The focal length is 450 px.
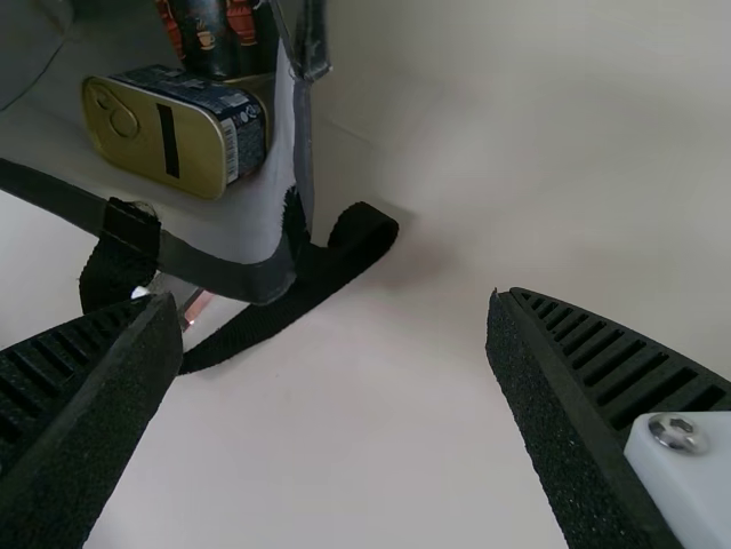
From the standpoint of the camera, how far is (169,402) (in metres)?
0.251

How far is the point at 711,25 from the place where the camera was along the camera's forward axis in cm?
22.2

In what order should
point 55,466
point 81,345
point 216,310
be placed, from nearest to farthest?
point 55,466 → point 81,345 → point 216,310

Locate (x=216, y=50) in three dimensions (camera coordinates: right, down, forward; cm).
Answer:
(-9.2, -13.6, 27.2)

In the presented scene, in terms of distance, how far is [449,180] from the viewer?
0.241 meters

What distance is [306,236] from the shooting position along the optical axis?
19.9 centimetres

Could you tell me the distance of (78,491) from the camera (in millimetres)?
70

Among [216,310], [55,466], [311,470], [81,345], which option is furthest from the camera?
[216,310]

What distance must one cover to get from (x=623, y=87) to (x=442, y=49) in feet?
0.350

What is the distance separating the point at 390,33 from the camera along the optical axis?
0.975ft

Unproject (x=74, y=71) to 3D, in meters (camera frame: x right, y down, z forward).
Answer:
(-0.234, -0.162, 0.356)

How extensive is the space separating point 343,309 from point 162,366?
135 mm

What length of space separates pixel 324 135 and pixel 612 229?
17.4cm

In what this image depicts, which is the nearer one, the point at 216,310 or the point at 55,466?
the point at 55,466

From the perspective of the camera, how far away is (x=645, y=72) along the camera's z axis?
0.225m

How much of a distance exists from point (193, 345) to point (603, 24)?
0.291m

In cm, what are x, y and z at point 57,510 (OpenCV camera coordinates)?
(-4.5, 3.5, 6.5)

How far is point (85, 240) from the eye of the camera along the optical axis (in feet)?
1.071

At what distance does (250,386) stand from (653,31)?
0.281m

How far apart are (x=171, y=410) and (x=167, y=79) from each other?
191mm

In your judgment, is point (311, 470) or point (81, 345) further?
point (311, 470)

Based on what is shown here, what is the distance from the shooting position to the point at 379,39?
29.9 cm

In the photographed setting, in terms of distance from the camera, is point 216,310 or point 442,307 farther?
point 216,310
